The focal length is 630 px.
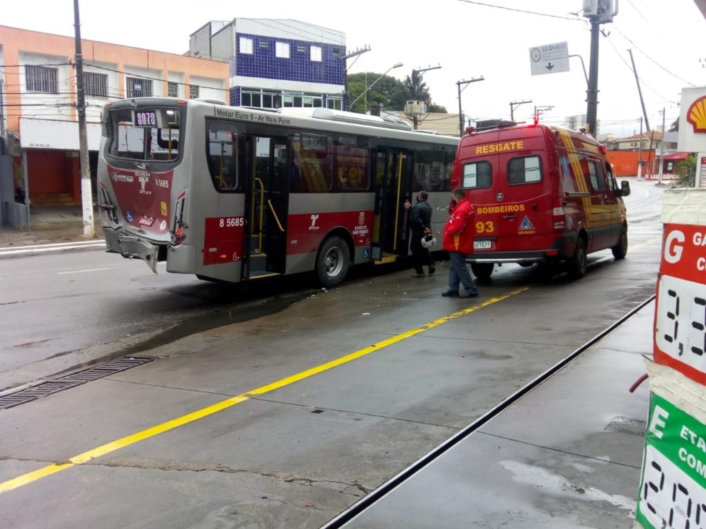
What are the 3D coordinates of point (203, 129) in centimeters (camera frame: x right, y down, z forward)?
(-221, -200, 924)

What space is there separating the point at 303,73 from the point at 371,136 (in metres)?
34.3

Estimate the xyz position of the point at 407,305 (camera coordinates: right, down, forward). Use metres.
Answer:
(0.85, 0.64, 9.79)

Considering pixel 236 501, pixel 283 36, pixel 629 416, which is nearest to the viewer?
pixel 236 501

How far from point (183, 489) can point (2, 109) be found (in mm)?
29286

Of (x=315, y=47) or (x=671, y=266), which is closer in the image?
(x=671, y=266)

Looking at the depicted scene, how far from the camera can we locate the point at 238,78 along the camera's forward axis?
139 ft

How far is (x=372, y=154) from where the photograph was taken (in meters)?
12.7

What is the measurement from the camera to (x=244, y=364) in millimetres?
6895

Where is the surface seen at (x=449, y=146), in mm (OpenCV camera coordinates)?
(2326, -2859, 15148)

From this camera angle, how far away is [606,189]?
1309cm

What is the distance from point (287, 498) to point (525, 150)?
8.39m

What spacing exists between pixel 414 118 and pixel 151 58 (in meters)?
16.7

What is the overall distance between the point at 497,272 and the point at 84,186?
646 inches

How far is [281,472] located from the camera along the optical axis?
4.12 metres

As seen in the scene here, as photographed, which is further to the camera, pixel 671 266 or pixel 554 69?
pixel 554 69

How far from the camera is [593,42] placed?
18.0 metres

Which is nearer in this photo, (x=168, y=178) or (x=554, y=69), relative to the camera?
(x=168, y=178)

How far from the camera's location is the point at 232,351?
7.50 meters

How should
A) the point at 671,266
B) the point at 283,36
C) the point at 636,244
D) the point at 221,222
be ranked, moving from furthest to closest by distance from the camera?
the point at 283,36 → the point at 636,244 → the point at 221,222 → the point at 671,266

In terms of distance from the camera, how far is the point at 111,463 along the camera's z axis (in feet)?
14.5

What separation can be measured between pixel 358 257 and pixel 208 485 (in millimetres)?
8824

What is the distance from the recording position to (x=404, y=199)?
13.4m
